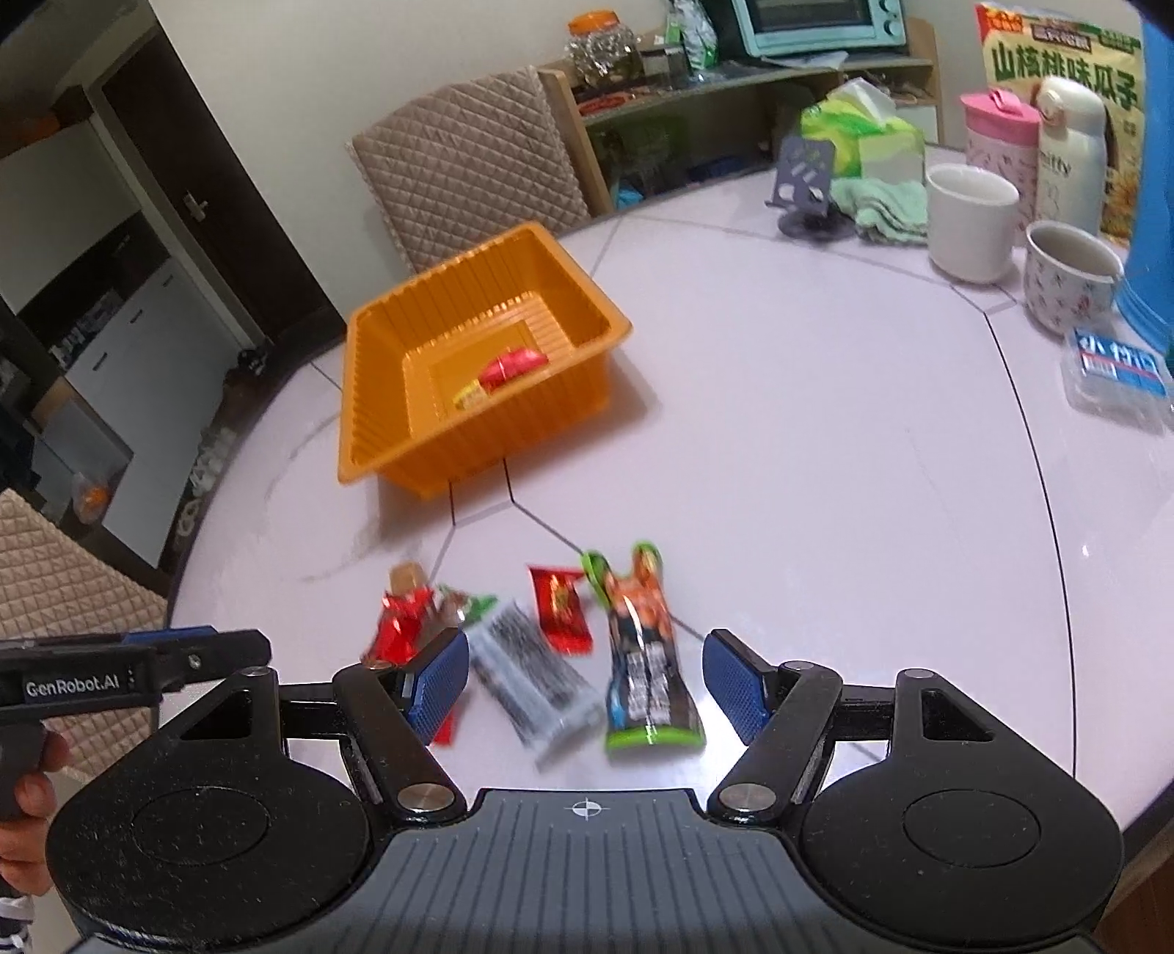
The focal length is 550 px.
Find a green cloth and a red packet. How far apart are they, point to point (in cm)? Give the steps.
Green cloth: at (890, 213), depth ≈ 40.4 cm
Red packet: at (560, 610), depth ≈ 28.6 cm
Gap across the image ≈ 44.6 cm
Depth gap = 40.4 − 28.6 = 11.8 cm
Straight-line distance = √(gap across the image² + depth gap²) = √(44.6² + 11.8²) = 46.1 cm
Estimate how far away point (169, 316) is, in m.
2.080
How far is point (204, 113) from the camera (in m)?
1.759
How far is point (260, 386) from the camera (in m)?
2.484
